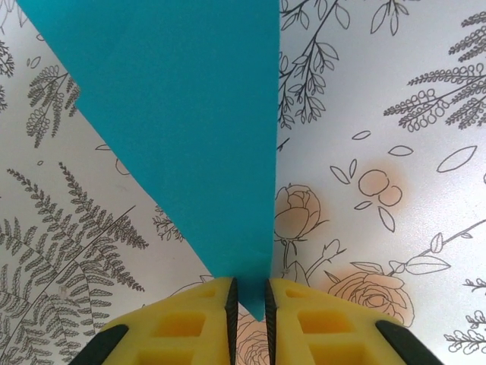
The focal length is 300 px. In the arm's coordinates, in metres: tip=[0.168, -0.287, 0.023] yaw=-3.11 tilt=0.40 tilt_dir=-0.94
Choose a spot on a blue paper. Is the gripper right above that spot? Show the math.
Blue paper: pixel (176, 76)
Going straight down, the gripper lands at: (259, 274)
Gap right in the image: about -0.029 m
Gap up in the image: about 0.071 m
Image right, in the arm's axes = (cos(yaw), sin(yaw)) = (cos(-3.11), sin(-3.11)) = (-1.000, -0.032)
Image up, in the arm's axes = (-sin(yaw), cos(yaw)) = (0.032, -1.000)
Move = gap right * image right + gap up * image up = -0.029 * (-1.000, -0.032) + 0.071 * (0.032, -1.000) = (0.031, -0.070) m
New position = tip + move = (0.168, -0.287) + (0.031, -0.070) = (0.199, -0.357) m
Distance to move = sqrt(0.031^2 + (-0.070)^2) = 0.077 m
Lined up (within 0.02 m)? 0.077 >= 0.02, so no
